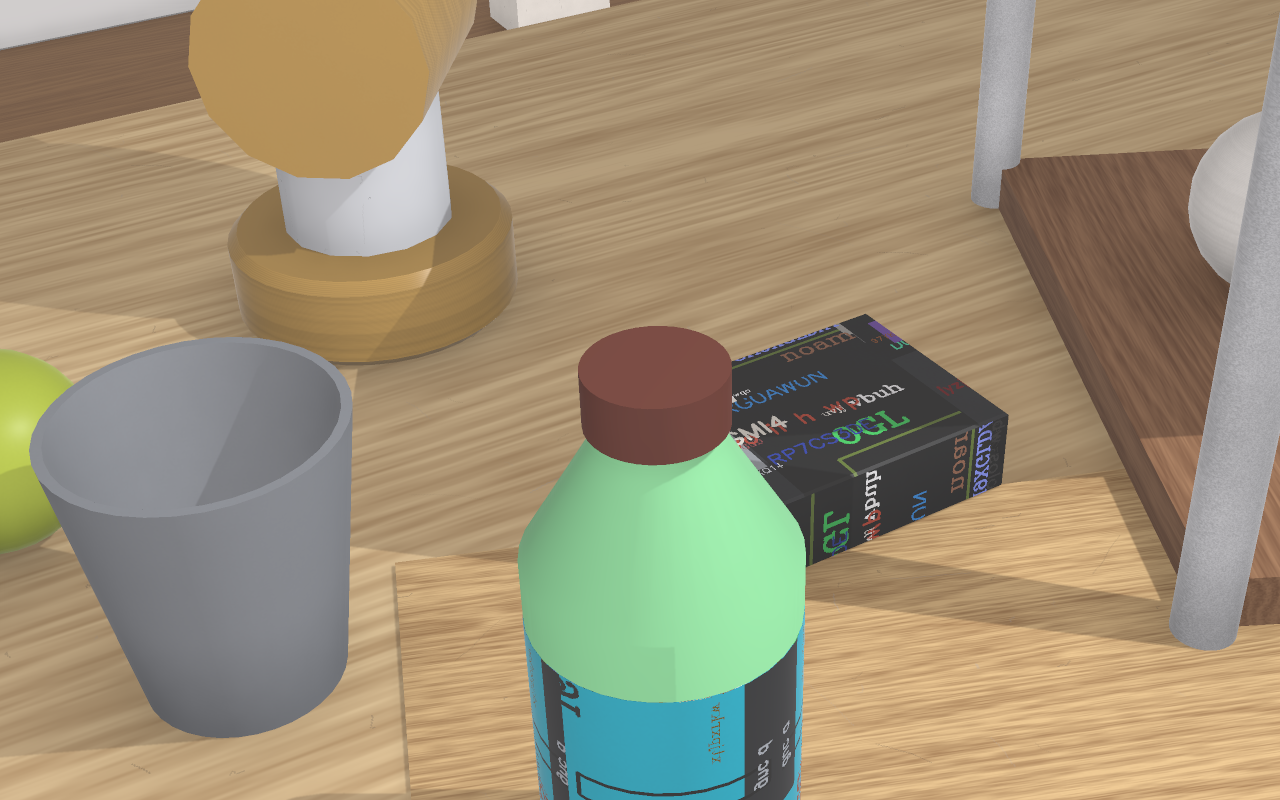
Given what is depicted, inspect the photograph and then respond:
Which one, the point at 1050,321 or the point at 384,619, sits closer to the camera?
the point at 384,619

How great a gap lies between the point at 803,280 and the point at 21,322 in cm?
30.1

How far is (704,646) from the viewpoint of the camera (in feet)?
1.092

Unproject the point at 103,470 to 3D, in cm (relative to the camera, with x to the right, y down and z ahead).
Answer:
(-14.6, 1.9, 46.4)

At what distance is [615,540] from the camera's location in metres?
0.332

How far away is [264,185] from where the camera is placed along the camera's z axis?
2.442ft

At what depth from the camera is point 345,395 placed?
447 millimetres

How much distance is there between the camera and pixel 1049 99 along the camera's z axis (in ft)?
2.593

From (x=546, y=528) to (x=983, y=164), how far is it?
399mm

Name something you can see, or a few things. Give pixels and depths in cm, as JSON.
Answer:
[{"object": "cup", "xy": [224, 571], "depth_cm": 42.1}, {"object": "box", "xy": [862, 433], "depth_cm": 52.0}]

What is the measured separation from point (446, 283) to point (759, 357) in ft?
0.402

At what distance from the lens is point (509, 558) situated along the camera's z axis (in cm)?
52.1

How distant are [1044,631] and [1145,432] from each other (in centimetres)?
8.6

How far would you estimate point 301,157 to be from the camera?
0.580m

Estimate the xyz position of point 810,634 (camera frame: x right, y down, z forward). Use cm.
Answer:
(4.9, 6.7, 48.7)

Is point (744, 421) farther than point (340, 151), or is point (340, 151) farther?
point (340, 151)

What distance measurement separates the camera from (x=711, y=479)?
33.3cm

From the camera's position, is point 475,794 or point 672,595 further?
point 475,794
